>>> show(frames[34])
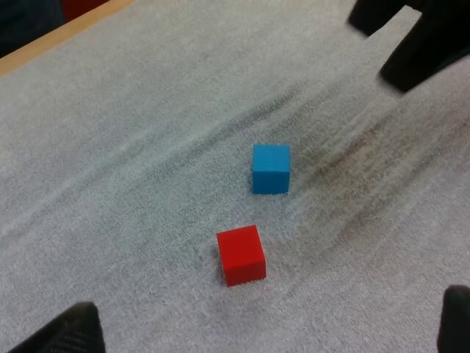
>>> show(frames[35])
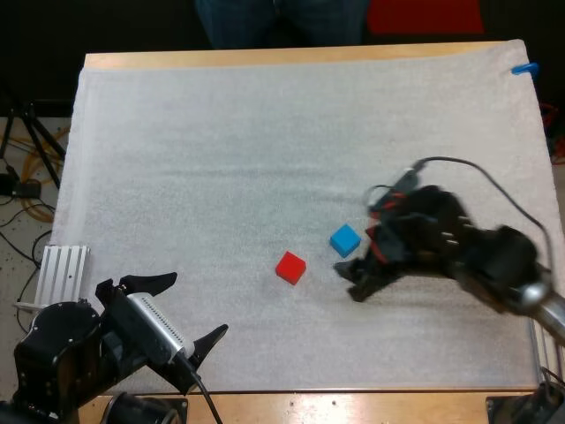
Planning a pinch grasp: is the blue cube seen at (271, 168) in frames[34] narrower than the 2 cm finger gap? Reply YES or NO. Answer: NO
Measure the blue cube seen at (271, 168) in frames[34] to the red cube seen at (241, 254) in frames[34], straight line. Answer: Just about 10.0 cm.
